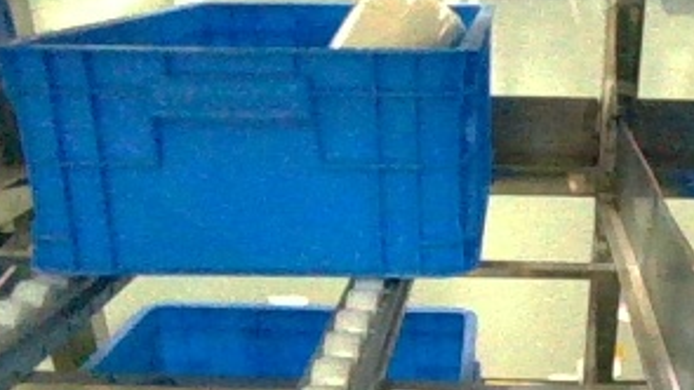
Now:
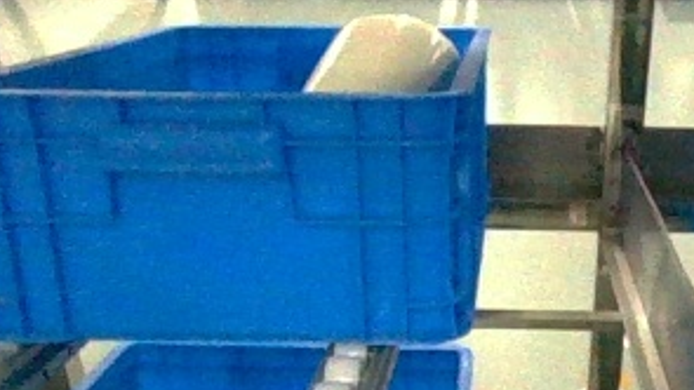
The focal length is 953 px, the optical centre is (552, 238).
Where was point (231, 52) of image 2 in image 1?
[252, 28]
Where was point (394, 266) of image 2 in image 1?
[408, 207]
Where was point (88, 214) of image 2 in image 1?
[134, 159]
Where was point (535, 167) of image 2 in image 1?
[535, 137]
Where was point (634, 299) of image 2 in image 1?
[627, 252]
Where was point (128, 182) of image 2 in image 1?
[171, 128]
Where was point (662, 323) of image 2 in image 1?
[653, 271]
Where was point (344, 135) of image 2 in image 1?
[365, 86]
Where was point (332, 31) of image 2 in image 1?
[347, 7]
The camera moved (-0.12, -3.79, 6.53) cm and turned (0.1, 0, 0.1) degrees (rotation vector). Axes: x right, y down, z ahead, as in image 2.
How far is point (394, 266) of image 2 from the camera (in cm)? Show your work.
Match in image 1: (408, 207)
Lens distortion: small
With the camera's turn undone = (408, 207) rotated by (-0.1, 0, -0.1) degrees = (408, 209)
Disparity in y = 209 − 266 = -57 px
Pixels from centre = 209 − 238 = -29 px
Depth = (focal length × move down − pixels from centre × move ahead) ÷ disparity = (953 × (-3.79) − (-29) × 6.53) ÷ (-57) = (-3611.87 − (-189.37)) ÷ (-57) = -3422.5 ÷ (-57) = 60.0 cm
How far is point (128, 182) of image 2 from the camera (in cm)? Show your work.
Match in image 1: (171, 128)
Lens distortion: small
With the camera's turn undone = (171, 128) rotated by (-0.1, 0, -0.1) degrees = (171, 130)
Disparity in y = 130 − 182 = -52 px
Pixels from centre = 130 − 238 = -108 px
Depth = (focal length × move down − pixels from centre × move ahead) ÷ disparity = (953 × (-3.79) − (-108) × 6.53) ÷ (-52) = (-3611.87 − (-705.24)) ÷ (-52) = -2906.63 ÷ (-52) = 55.9 cm
